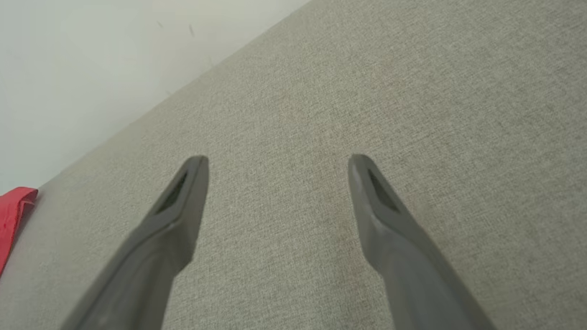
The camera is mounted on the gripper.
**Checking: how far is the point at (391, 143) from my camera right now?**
18.8 centimeters.

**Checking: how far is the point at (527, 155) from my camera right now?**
15.1 centimeters.

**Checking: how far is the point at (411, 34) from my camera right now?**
22.4 centimeters.

